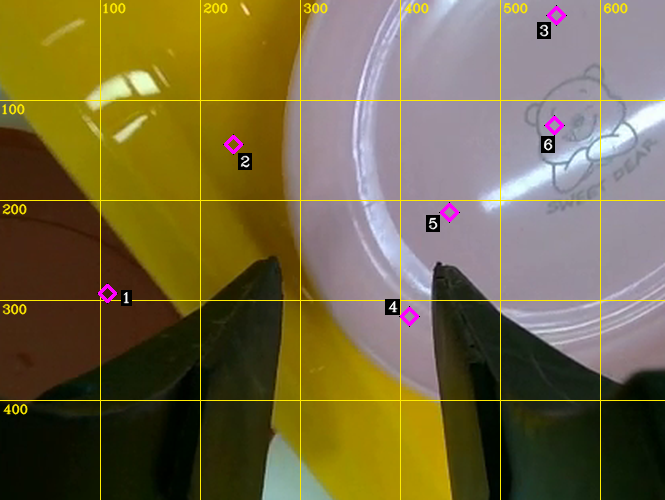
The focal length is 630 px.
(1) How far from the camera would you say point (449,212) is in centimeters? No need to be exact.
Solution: ~20 cm
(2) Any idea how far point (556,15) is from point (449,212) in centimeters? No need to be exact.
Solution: ~7 cm
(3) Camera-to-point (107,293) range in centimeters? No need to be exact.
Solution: ~21 cm
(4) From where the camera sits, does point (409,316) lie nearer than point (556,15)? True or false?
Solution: False
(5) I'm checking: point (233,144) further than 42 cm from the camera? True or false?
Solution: False
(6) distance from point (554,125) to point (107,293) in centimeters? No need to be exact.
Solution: ~15 cm
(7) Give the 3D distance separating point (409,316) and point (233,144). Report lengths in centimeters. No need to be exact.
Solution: ~8 cm
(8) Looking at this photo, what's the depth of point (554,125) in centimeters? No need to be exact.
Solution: ~19 cm
